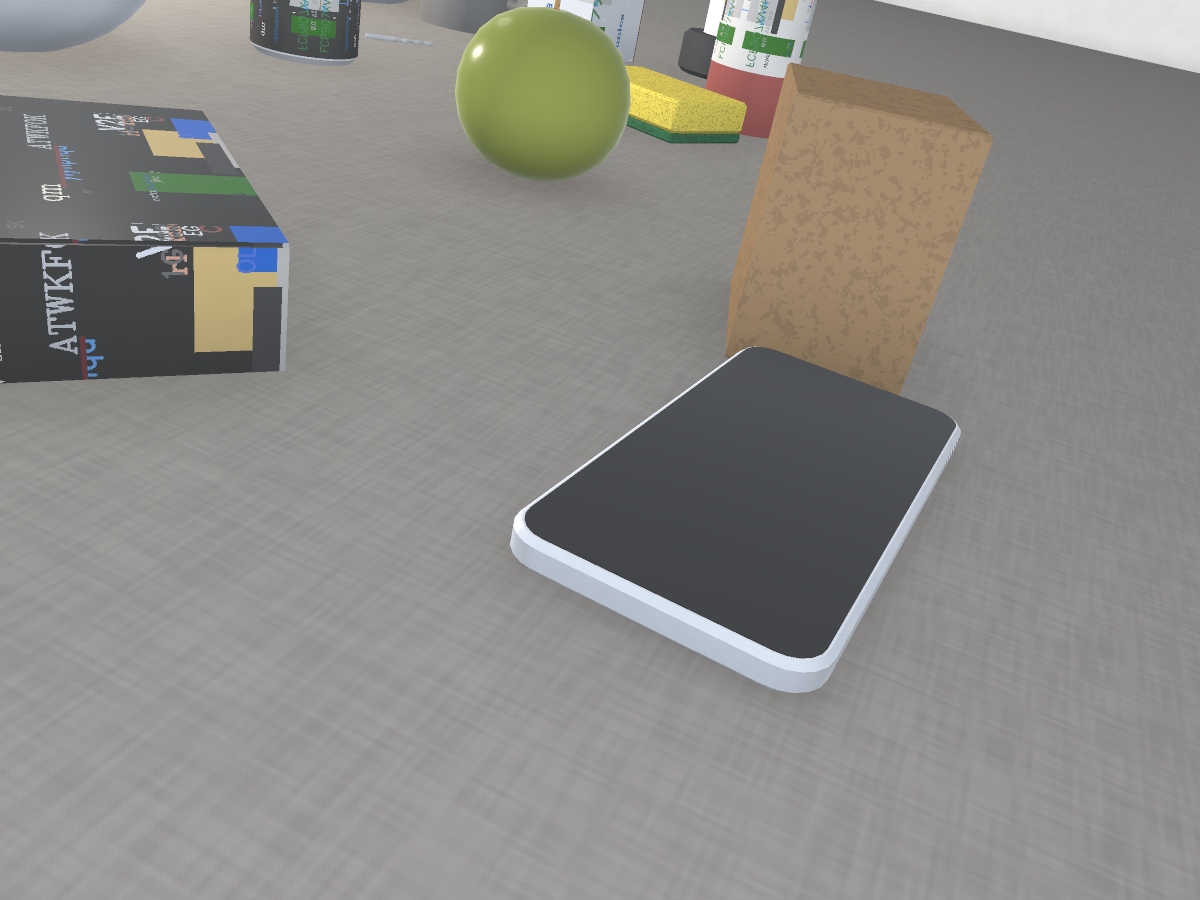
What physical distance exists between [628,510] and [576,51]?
280mm

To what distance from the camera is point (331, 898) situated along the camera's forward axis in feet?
0.43

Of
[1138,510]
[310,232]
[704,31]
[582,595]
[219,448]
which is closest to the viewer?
[582,595]

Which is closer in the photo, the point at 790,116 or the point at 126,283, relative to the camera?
the point at 126,283

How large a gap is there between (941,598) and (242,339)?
0.18 m

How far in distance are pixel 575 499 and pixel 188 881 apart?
0.352 feet

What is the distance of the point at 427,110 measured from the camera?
56.3 centimetres

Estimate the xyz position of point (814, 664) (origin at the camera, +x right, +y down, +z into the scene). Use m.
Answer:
(0.039, 0.039, 0.181)

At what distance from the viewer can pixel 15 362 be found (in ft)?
0.74

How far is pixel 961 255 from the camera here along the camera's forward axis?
1.638ft

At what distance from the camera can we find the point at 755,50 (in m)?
0.66

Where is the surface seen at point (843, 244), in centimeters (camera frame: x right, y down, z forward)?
(7.3, -6.2, 30.0)

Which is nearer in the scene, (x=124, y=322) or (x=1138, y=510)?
(x=124, y=322)

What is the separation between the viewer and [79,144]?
0.918ft

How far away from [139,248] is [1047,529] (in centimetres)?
23.4

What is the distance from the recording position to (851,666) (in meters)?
0.20

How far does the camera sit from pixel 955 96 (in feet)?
3.78
